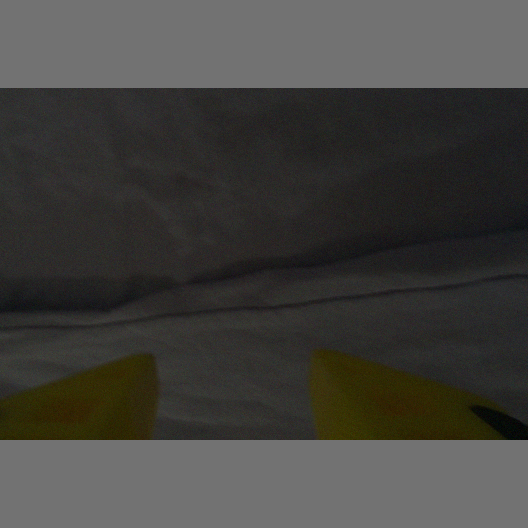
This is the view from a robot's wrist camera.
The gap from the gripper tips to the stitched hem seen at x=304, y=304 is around 5.5 cm.
